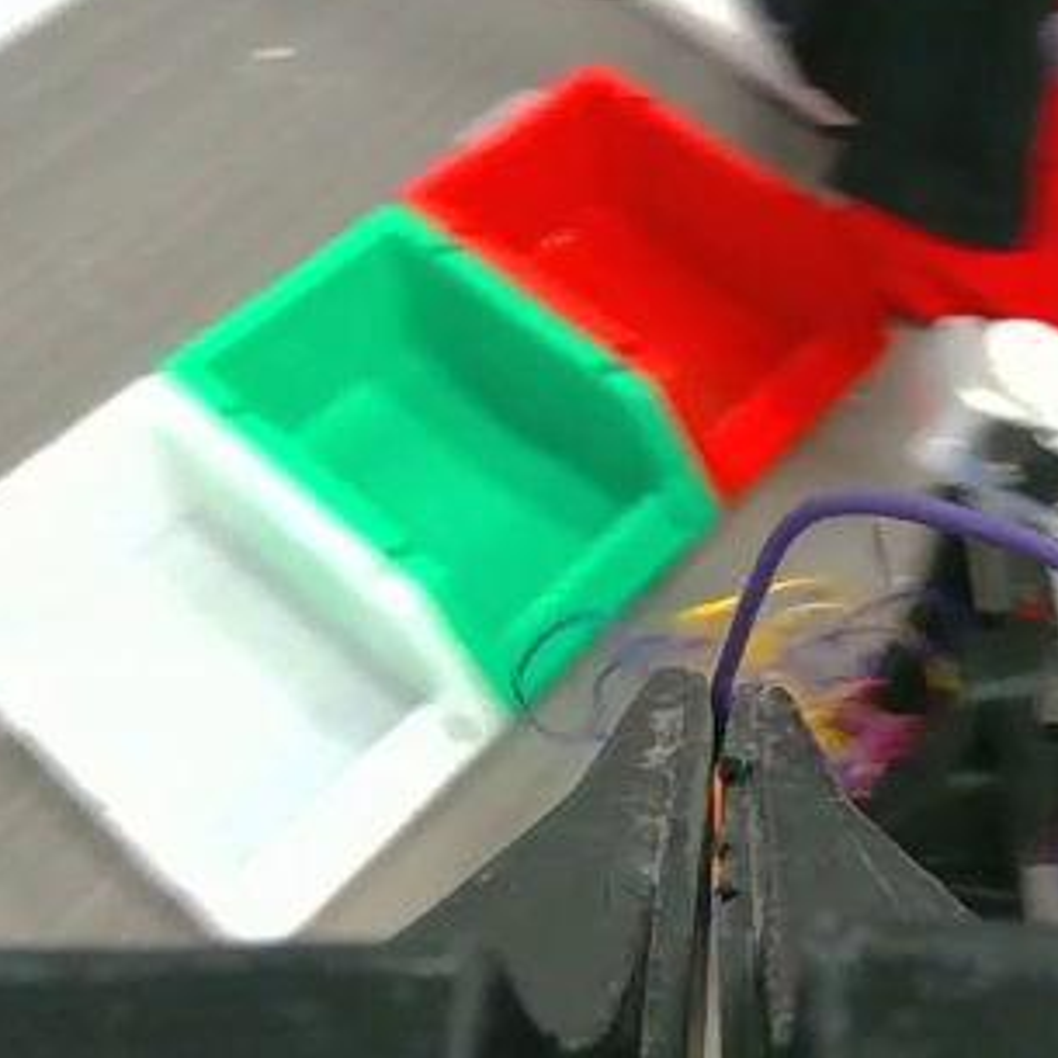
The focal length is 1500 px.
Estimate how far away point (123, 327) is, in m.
0.663
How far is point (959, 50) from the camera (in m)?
0.496
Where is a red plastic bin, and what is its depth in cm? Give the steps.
Pixel: (636, 223)
Opposite edges: (517, 111), (832, 405)
Apparent size = √((832 − 517)² + (405 − 111)²) = 431 px
Real size ≈ 18.6 cm
Depth = focal length × real size / apparent size = 1500 × 18.6 / 431 = 64.7 cm
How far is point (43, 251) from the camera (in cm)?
68.1
